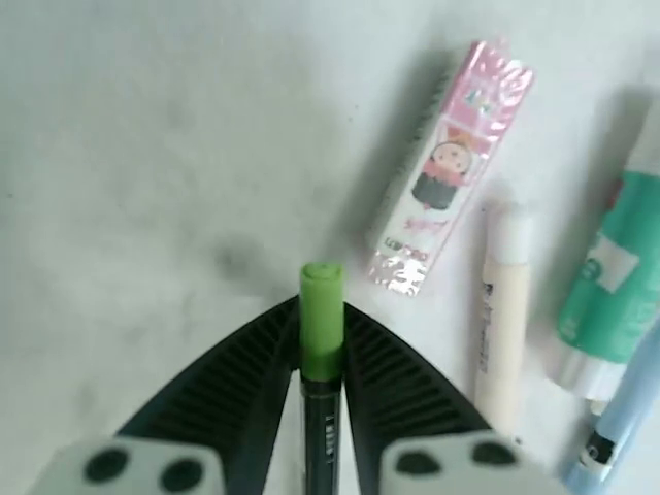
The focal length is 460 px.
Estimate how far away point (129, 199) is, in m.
0.122
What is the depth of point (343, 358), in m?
0.116
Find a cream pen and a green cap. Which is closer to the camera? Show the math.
Cream pen: at (507, 270), depth: about 12.9 cm
Green cap: at (322, 278), depth: about 10.6 cm
Compare the depths: 10.6 < 12.9
Closer to the camera: green cap
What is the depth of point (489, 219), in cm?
13.0
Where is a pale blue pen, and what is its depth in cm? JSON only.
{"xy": [590, 476], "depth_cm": 15.3}
